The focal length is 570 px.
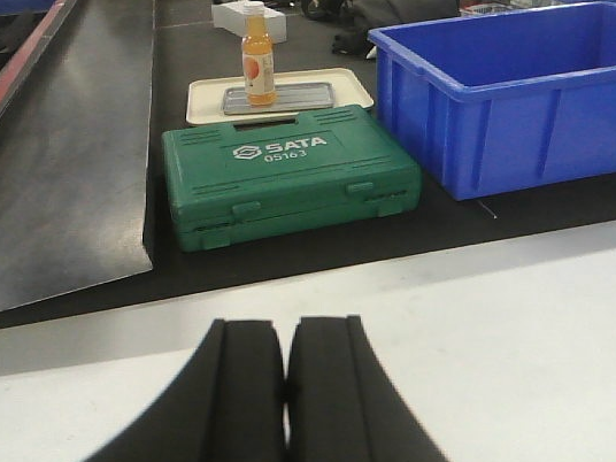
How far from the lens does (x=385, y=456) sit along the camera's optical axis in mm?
78

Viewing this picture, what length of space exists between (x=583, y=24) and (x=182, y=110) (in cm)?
79.3

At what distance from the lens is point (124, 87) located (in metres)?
1.226

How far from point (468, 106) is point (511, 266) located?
0.710 feet

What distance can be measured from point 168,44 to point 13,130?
67.0 centimetres

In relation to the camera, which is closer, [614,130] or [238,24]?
[614,130]

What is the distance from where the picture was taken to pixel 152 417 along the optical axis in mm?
85

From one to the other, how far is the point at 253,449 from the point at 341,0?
6.287 ft

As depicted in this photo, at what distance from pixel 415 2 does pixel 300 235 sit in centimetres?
90.5

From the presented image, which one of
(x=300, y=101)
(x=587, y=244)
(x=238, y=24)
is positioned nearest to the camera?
(x=587, y=244)

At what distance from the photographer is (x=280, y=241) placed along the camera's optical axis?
770mm

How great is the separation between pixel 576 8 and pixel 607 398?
77.0cm

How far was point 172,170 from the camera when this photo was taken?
78.6cm

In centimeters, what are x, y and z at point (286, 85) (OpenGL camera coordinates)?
(-4.7, 32.2, -124.5)

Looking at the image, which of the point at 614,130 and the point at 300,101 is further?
the point at 300,101

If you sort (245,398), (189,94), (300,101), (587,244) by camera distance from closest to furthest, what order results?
(245,398) < (587,244) < (300,101) < (189,94)

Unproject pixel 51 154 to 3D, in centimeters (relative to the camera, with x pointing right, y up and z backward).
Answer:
(-44.3, 13.2, -96.4)

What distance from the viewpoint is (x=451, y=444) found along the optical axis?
1.778ft

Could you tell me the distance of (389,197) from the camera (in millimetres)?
778

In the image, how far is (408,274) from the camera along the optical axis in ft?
2.474

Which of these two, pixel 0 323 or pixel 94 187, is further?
pixel 94 187

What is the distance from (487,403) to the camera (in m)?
0.578

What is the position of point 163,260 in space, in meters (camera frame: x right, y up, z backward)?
(-0.189, -0.039, -0.741)
